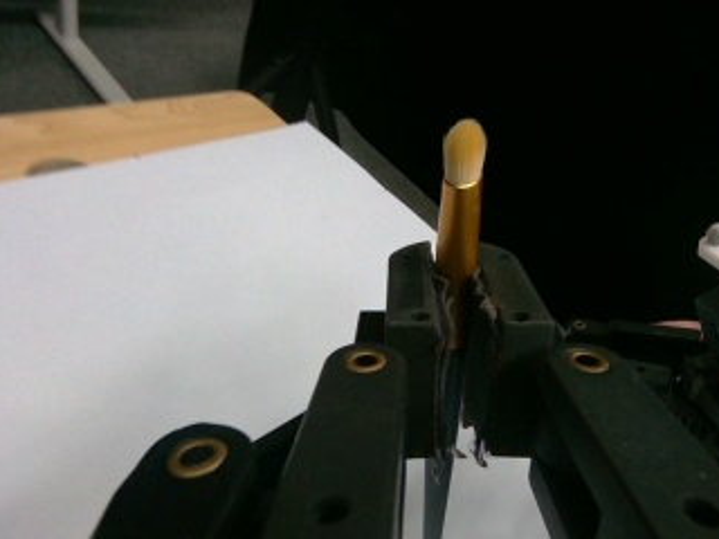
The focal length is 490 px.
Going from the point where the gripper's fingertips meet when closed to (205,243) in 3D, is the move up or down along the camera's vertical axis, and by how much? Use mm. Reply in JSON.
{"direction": "up", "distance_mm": 27}

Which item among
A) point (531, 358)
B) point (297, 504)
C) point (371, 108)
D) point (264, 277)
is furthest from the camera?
point (371, 108)

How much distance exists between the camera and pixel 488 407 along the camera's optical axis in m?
0.08

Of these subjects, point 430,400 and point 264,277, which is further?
point 264,277

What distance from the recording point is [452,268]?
97 mm

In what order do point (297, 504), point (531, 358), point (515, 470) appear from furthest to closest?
point (515, 470) > point (531, 358) > point (297, 504)

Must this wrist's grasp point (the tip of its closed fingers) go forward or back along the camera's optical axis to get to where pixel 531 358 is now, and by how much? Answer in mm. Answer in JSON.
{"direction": "back", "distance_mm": 36}

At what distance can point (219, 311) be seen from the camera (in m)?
0.35

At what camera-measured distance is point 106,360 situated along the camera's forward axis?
0.30 m

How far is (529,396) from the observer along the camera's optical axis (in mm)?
79

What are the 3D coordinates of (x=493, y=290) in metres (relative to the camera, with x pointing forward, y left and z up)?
(0.086, -0.024, -0.004)

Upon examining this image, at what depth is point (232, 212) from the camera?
418mm

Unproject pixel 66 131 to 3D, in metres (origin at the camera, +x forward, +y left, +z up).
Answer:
(0.444, 0.253, 0.120)

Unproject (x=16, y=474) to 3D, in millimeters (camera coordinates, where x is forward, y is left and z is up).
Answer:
(245, 162, -98)

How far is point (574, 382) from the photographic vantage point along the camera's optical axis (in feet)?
0.22

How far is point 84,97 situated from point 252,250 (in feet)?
4.37

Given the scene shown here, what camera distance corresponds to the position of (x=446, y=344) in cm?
8.4

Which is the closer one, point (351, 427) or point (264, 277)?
point (351, 427)

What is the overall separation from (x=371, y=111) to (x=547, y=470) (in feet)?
4.29

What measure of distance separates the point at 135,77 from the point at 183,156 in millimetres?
1374

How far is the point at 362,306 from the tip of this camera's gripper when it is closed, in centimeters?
28.4

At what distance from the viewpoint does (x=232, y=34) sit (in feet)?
6.71

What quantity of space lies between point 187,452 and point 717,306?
0.18 m

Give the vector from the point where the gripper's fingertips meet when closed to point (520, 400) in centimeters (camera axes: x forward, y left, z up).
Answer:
(-3.2, -0.7, -1.5)

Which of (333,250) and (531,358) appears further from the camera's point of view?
(333,250)

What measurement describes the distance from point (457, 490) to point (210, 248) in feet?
0.82

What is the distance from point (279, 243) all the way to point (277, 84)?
1190mm
